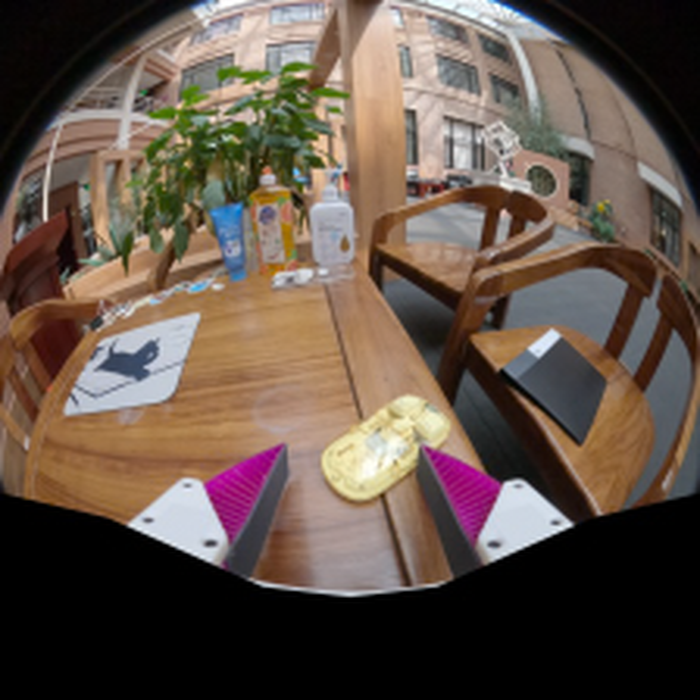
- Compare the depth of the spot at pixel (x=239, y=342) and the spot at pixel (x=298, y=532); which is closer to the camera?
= spot at pixel (x=298, y=532)
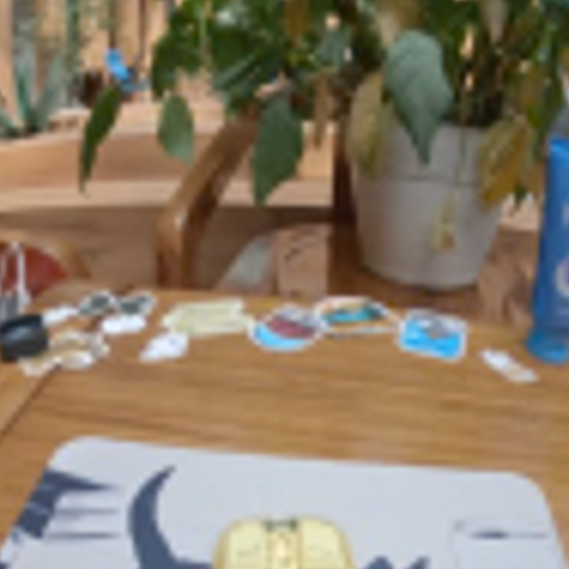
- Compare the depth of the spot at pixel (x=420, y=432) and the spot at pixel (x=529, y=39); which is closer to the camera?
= spot at pixel (x=420, y=432)
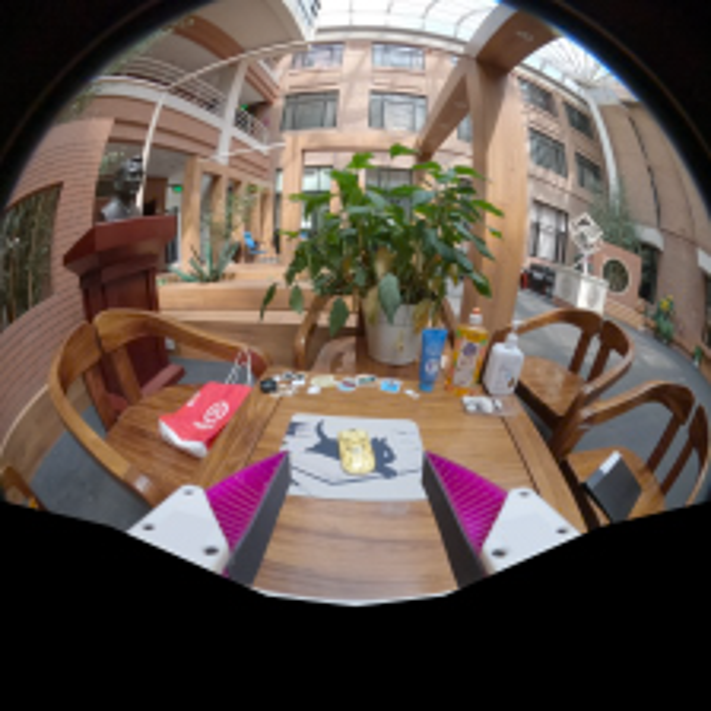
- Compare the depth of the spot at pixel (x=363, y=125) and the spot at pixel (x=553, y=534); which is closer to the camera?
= spot at pixel (x=553, y=534)
